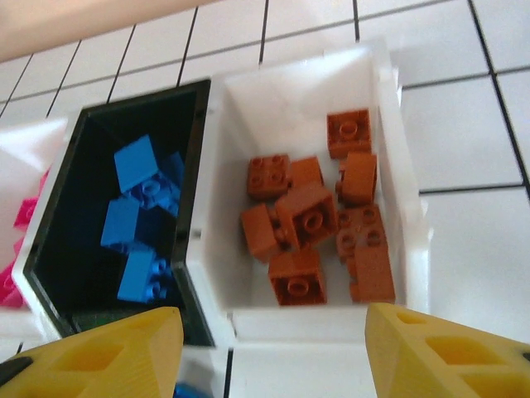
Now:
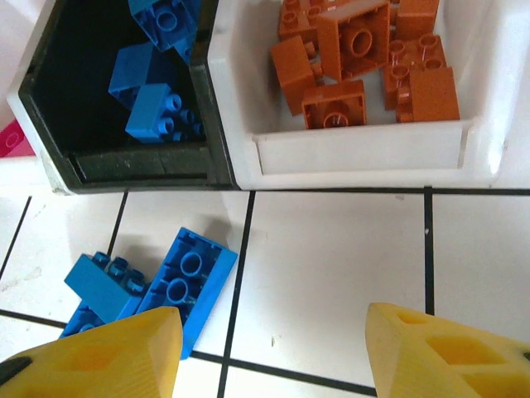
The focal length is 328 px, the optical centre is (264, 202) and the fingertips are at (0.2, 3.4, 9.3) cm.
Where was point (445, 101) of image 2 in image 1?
[383, 278]
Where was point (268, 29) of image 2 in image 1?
[239, 188]
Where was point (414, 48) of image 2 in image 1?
[359, 215]
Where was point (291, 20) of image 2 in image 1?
[257, 183]
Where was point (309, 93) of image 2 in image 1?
[273, 264]
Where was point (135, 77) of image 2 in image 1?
[124, 232]
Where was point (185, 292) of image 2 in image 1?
out of view
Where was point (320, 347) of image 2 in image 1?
out of view
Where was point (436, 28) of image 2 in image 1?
[375, 199]
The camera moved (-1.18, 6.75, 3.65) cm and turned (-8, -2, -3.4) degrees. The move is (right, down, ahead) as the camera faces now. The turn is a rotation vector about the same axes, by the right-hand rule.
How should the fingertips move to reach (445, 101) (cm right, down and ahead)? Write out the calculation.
Same point in image 1: (383, 278)
Lens distortion: small
With the camera's turn undone = (383, 278) rotated by (8, 2, 3.4) degrees = (390, 239)
Parallax in y = 239 - 101 = 138 px
Pixels from centre = 239 - 202 = 37 px
Depth = (focal length × move down - pixels from centre × move ahead) / parallax = (328 × 6.75 - 37 × 3.65) / 138 = (2214 - 135.05) / 138 = 2078.95 / 138 = 15.1 cm
Right of the camera = (x - centre x) × depth / focal length = (445 - 264) × 15.1 / 328 = 8.3 cm
Down from the camera = (y - centre y) × depth / focal length = (101 - 202) × 15.1 / 328 = -4.6 cm
Offset = (right, down, depth) - fingertips = (8.3, -4.6, 15.1) - (0.2, 3.4, 9.3) = (8.1, -8.0, 5.8) cm
Between the fingers? no
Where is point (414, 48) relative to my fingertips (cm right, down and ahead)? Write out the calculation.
Same point in image 1: (359, 215)
Lens distortion: small
With the camera's turn undone = (359, 215) rotated by (8, 2, 3.4) degrees = (372, 175)
Parallax in y = 175 - 48 = 127 px
Pixels from centre = 175 - 202 = -27 px
Depth = (focal length × move down - pixels from centre × move ahead) / parallax = (328 × 6.75 - (-27) × 3.65) / 127 = (2214 - (-98.55)) / 127 = 2312.55 / 127 = 18.2 cm
Right of the camera = (x - centre x) × depth / focal length = (414 - 264) × 18.2 / 328 = 8.3 cm
Down from the camera = (y - centre y) × depth / focal length = (48 - 202) × 18.2 / 328 = -8.5 cm
Offset = (right, down, depth) - fingertips = (8.3, -8.5, 18.2) - (0.2, 3.4, 9.3) = (8.1, -11.9, 8.9) cm
Between the fingers? no
